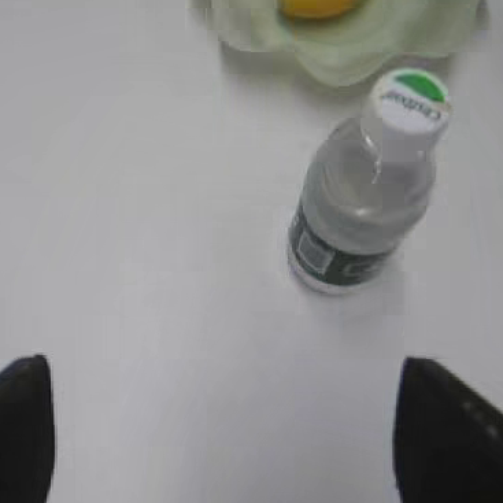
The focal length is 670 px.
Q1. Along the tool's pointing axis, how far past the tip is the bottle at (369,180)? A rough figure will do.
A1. 0.18 m

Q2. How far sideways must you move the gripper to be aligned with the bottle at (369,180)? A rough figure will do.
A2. 0.07 m right

